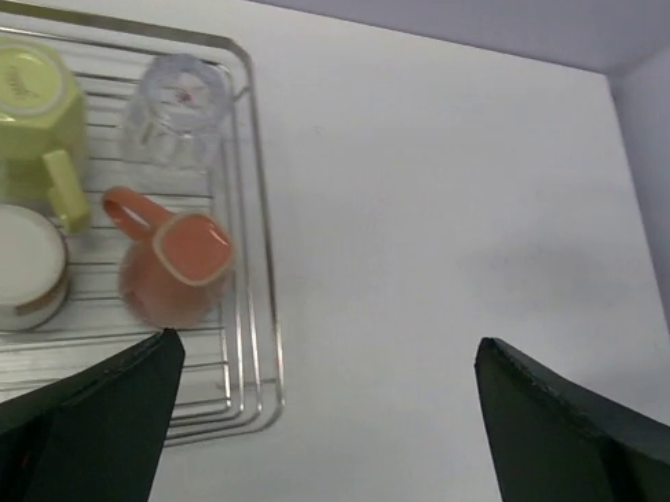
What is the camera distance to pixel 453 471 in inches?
21.65

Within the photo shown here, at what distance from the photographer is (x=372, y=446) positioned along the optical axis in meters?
0.519

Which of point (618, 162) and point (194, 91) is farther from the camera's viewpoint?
point (618, 162)

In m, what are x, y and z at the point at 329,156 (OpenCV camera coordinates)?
(-0.005, -0.101, 0.585)

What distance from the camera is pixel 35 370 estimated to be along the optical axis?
415 millimetres

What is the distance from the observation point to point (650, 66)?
0.839 meters

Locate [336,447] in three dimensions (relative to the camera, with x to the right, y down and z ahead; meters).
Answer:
(0.002, 0.188, 0.503)

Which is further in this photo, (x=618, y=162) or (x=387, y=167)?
(x=618, y=162)

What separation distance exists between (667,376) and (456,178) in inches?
16.87

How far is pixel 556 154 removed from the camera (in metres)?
0.750

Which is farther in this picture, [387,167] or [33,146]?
[387,167]

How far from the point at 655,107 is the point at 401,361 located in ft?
1.999

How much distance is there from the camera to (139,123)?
15.89 inches

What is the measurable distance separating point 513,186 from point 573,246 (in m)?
0.121

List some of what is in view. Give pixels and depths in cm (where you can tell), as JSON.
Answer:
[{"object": "clear tumbler", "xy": [179, 101]}, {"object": "pale yellow mug", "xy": [18, 101], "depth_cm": 33.2}, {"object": "salmon-pink mug", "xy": [172, 268], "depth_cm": 35.3}, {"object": "upturned brown cup", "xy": [3, 266], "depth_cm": 32.6}]

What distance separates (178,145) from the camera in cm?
40.7

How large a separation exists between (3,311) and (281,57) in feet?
1.261

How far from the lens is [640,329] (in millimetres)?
738
